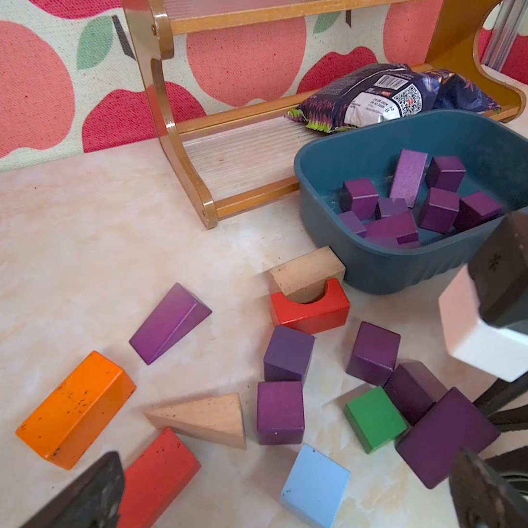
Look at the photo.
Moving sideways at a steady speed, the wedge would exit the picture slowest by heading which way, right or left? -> right
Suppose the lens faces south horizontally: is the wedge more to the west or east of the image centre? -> east
